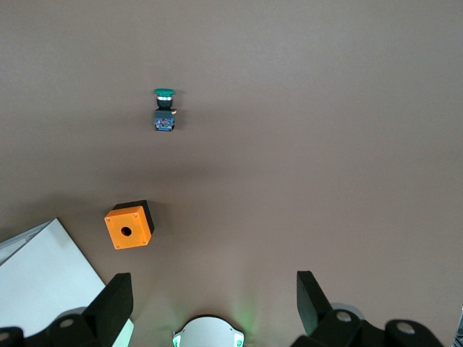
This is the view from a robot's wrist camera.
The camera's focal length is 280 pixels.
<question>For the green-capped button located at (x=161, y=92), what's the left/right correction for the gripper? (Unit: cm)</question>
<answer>11.9 left</answer>
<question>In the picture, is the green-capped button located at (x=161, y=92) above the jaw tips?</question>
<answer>yes</answer>
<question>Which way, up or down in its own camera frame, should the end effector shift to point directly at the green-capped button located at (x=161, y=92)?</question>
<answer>up</answer>
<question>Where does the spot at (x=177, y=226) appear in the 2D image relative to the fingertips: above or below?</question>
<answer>above</answer>
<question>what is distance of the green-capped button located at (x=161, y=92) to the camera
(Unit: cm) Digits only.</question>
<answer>52.2</answer>
